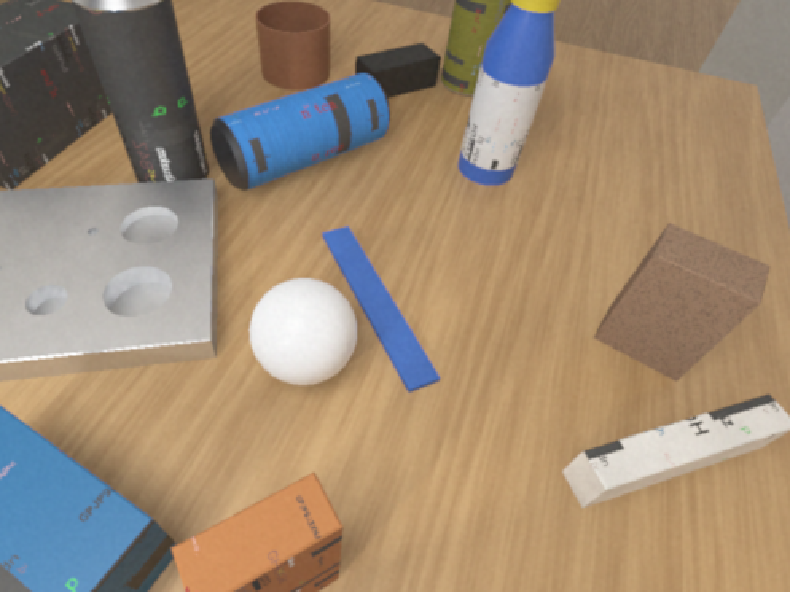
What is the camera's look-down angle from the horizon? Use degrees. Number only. 50
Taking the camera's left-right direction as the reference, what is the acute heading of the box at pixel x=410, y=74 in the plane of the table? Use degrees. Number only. 32
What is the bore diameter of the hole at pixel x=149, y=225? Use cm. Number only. 3.6
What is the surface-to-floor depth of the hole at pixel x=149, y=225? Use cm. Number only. 0.7
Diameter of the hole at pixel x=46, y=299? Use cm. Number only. 2.2
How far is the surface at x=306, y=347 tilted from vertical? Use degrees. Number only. 38
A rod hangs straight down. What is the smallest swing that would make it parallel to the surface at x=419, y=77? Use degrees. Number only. 0
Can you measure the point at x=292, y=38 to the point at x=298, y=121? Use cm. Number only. 12.8
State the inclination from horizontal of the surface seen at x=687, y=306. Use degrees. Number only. 90
